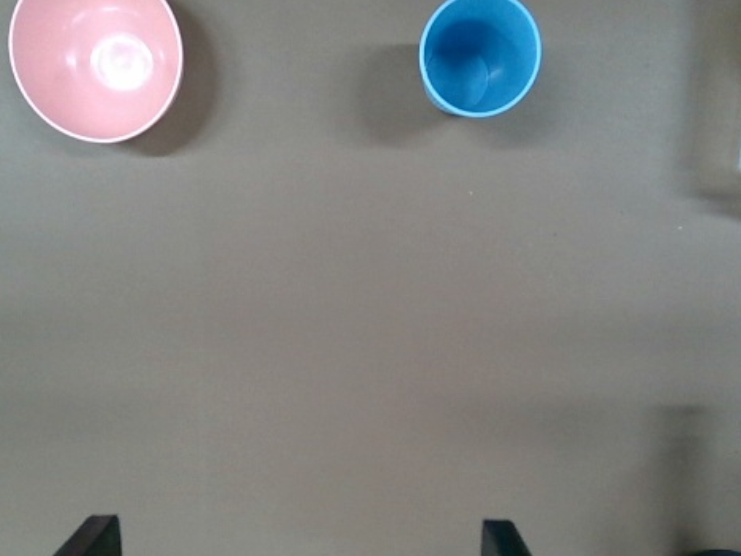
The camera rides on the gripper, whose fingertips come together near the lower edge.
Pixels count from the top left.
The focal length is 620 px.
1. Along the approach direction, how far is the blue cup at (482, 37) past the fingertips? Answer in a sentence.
The fingertips would draw level with the blue cup at (482, 37) after a forward move of 0.343 m.
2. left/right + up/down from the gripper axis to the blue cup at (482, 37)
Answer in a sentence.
Aligning the claw with the blue cup at (482, 37) in the gripper's own frame takes 0.120 m right and 0.236 m up.
